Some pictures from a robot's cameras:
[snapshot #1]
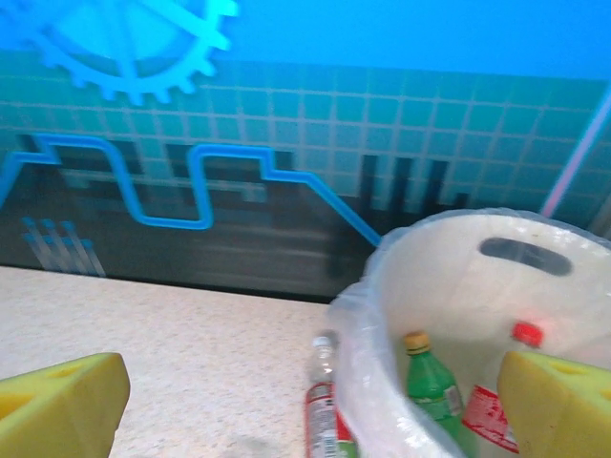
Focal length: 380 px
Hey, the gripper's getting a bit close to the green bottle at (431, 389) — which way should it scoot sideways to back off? Left.
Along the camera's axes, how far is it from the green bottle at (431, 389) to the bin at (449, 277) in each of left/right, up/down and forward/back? Right: 0.013 m / up: 0.136 m / back: 0.018 m.
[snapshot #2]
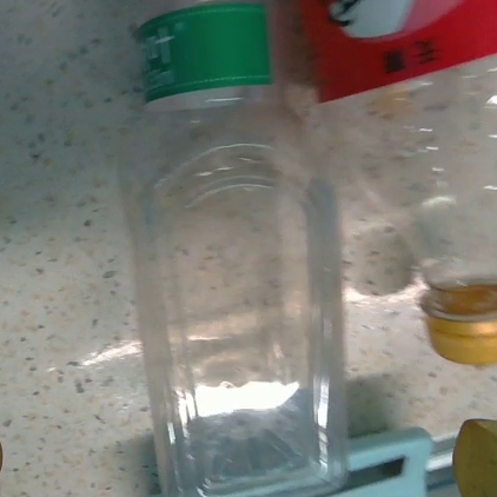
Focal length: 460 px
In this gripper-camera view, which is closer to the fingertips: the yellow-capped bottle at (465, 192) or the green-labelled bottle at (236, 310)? The green-labelled bottle.
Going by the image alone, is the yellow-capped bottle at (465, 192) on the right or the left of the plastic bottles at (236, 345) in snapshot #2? Right.
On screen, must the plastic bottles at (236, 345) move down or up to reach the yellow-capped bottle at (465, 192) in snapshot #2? Up.
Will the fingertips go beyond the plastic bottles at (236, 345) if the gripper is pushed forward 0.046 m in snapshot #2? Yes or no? No.
